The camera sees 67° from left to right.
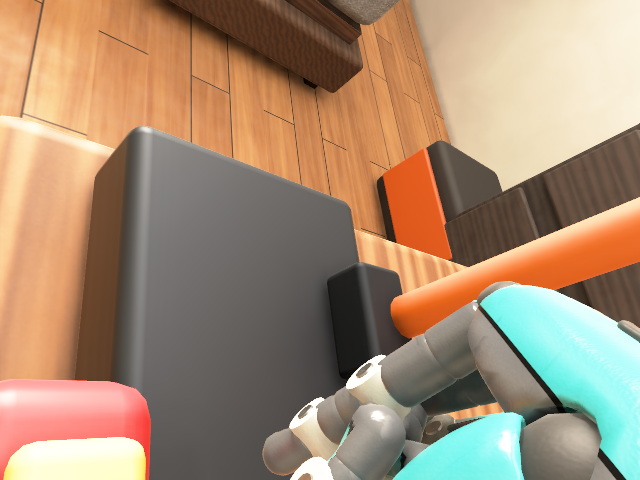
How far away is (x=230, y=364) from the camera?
0.586ft

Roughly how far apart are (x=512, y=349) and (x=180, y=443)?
0.12 m

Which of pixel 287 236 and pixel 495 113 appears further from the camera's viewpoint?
pixel 495 113

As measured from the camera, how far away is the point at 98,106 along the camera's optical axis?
113.5cm

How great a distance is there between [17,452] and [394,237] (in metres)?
1.67

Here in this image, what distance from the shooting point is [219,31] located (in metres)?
1.57

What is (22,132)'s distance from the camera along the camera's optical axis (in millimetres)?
212

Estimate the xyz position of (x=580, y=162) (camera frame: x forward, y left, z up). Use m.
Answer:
(1.267, -0.686, 0.204)

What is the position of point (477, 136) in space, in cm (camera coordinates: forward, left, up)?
(243.7, -79.8, 52.4)

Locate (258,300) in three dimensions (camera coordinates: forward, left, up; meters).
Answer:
(0.200, 0.026, -0.025)

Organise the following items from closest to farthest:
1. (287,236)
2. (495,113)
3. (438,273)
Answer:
(287,236), (438,273), (495,113)

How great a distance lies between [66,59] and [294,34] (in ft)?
2.26

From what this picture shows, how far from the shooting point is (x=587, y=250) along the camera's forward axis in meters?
0.16

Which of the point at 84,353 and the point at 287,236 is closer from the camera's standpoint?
the point at 84,353

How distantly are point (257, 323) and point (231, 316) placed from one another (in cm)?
1.2

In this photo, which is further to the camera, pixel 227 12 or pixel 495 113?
pixel 495 113

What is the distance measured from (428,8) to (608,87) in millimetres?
1284

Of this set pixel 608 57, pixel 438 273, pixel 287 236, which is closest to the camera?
pixel 287 236

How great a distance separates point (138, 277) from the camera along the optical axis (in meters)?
0.17

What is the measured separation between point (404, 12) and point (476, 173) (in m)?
1.60

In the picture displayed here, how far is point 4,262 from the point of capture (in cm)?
18.7

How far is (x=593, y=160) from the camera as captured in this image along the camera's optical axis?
1244 mm

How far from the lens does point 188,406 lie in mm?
161
